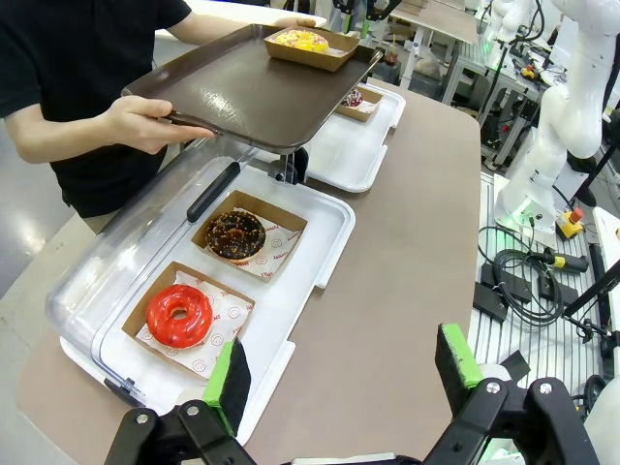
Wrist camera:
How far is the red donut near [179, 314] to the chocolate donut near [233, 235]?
approximately 14.9 centimetres
